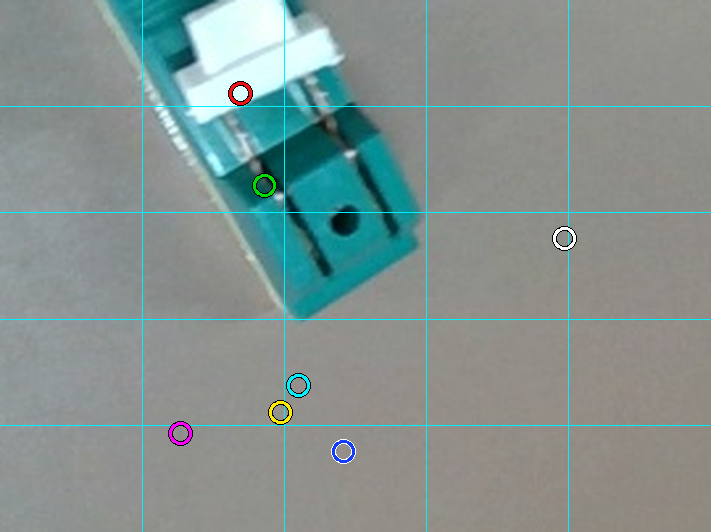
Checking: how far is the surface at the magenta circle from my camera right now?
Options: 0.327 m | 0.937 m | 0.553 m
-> 0.327 m
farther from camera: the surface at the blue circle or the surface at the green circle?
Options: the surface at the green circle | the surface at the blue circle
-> the surface at the blue circle
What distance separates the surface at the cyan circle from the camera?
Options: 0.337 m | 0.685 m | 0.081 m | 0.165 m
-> 0.337 m
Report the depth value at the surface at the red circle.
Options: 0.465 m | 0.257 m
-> 0.257 m
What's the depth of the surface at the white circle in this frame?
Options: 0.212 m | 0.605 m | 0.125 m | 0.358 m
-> 0.358 m
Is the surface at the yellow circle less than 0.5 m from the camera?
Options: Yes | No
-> Yes
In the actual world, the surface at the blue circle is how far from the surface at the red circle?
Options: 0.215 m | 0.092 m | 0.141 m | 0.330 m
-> 0.141 m
